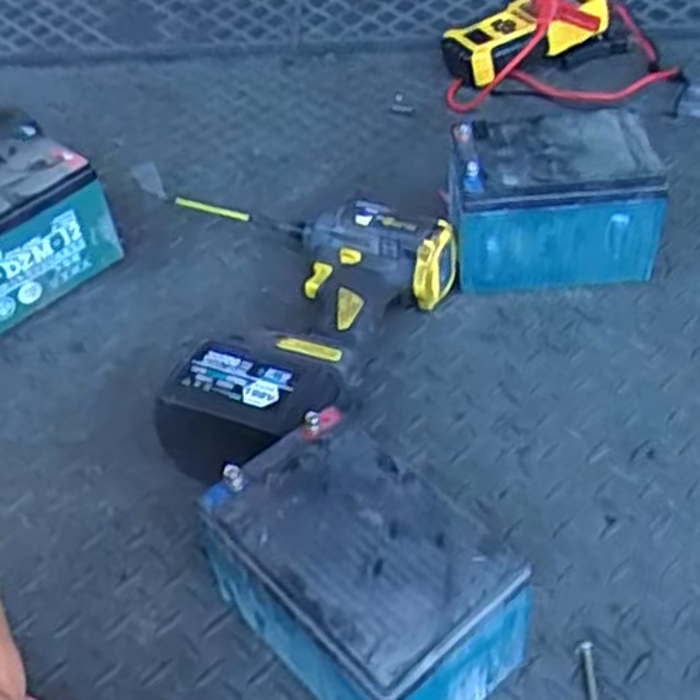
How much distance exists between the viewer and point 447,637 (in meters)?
0.414

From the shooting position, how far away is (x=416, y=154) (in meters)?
0.825

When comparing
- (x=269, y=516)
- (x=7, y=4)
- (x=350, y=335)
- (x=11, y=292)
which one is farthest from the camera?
(x=7, y=4)

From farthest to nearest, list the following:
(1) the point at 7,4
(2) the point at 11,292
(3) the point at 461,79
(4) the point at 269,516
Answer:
(1) the point at 7,4, (3) the point at 461,79, (2) the point at 11,292, (4) the point at 269,516

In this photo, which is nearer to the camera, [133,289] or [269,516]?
[269,516]

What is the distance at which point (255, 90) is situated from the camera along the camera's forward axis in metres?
0.930

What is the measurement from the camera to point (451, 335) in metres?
0.689

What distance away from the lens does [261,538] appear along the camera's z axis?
0.462 meters

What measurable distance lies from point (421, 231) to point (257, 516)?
0.285 meters

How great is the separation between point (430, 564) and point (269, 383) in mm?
180

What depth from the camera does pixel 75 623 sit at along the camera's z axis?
1.801 ft

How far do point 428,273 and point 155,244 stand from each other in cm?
26.0

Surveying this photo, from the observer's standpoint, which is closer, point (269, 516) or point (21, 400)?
point (269, 516)

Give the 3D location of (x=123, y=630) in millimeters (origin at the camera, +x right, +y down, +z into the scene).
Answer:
(-136, 168, 545)

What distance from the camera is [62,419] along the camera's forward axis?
668 millimetres

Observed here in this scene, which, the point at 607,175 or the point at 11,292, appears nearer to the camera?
the point at 607,175

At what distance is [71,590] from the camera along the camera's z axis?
56.5 centimetres

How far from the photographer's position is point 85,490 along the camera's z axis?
2.027ft

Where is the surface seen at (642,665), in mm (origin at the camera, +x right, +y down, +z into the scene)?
(162, 174, 495)

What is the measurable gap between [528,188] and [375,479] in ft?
0.879

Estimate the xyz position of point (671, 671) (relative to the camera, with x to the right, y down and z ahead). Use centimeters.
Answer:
(17.6, 17.6, 49.0)

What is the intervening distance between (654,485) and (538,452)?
76mm

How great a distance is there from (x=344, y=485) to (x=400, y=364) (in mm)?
212
